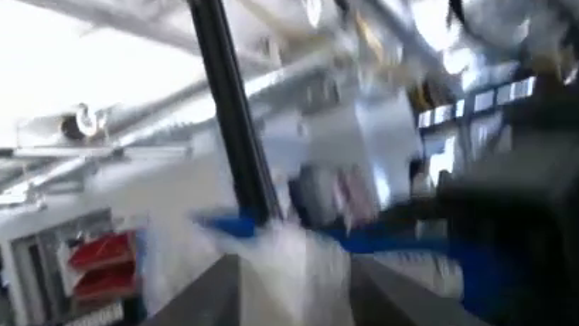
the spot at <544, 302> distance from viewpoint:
0.17 m.
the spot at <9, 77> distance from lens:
3.82 m.
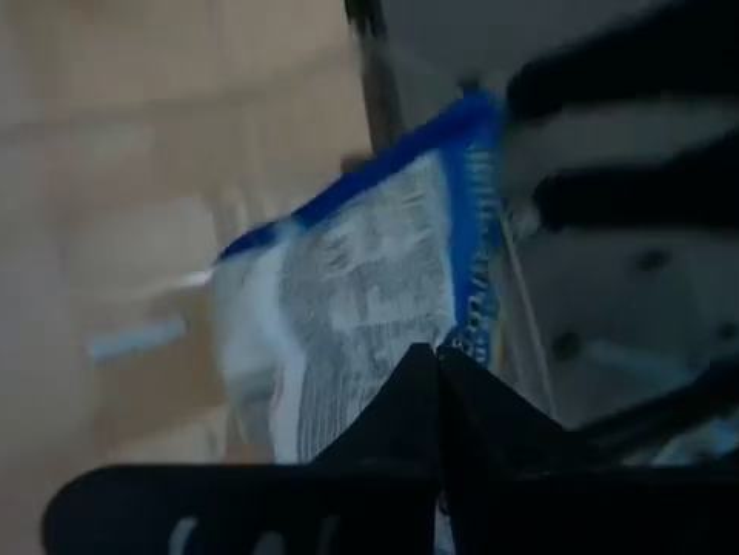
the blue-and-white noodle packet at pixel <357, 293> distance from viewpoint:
0.15 m.
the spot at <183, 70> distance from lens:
0.24 m.
